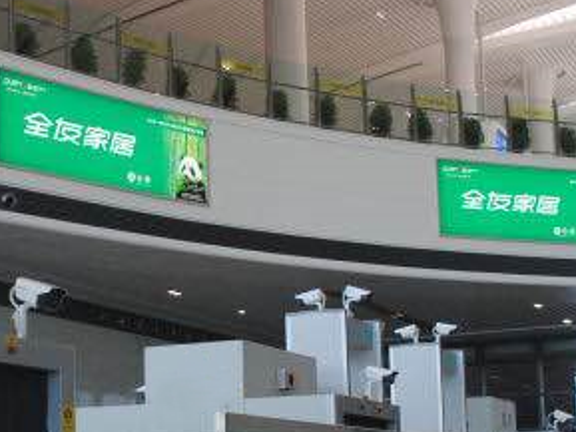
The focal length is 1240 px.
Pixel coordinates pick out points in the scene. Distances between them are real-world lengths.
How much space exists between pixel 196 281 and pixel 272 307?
3.40m

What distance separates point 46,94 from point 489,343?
17482mm

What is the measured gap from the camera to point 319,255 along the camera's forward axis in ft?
64.7

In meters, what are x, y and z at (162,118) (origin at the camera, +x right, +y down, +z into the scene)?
(-1.80, -1.40, 17.79)

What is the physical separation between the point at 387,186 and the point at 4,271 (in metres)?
6.40

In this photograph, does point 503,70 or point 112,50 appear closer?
point 112,50

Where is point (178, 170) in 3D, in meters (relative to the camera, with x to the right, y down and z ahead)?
(-1.57, -0.66, 17.80)

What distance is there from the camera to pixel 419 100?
22.1 m

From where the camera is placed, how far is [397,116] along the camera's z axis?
70.9ft

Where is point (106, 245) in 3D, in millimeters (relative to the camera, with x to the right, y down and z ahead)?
(-2502, 405, 17041)

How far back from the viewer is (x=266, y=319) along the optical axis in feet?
84.8

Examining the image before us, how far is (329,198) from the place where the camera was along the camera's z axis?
786 inches

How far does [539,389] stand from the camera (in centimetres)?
3093

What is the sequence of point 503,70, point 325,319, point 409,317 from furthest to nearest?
1. point 503,70
2. point 409,317
3. point 325,319

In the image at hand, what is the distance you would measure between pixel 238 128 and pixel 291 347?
782cm

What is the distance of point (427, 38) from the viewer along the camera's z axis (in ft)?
103

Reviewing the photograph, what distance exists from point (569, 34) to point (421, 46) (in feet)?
11.2

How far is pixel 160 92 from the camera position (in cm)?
1792

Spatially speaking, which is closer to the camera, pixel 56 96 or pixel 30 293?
pixel 30 293

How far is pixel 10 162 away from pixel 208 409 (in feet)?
22.0

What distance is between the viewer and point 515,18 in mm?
29906

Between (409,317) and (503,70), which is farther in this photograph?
(503,70)

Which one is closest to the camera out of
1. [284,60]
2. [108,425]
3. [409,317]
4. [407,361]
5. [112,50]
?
[108,425]
